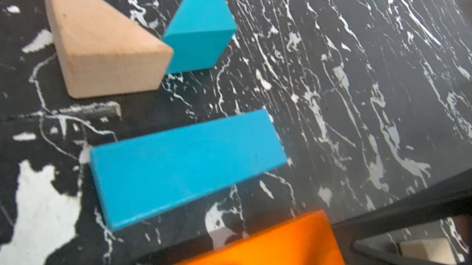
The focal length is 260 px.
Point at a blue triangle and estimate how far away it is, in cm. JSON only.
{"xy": [202, 27], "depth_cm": 11.4}
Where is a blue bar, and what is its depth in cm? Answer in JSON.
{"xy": [154, 172], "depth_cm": 10.1}
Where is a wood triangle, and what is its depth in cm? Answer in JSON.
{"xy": [114, 58], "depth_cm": 9.6}
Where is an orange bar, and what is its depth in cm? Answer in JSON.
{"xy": [291, 257], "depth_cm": 10.4}
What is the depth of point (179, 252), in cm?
10.9
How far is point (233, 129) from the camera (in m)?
0.123
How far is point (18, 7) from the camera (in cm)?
11.3
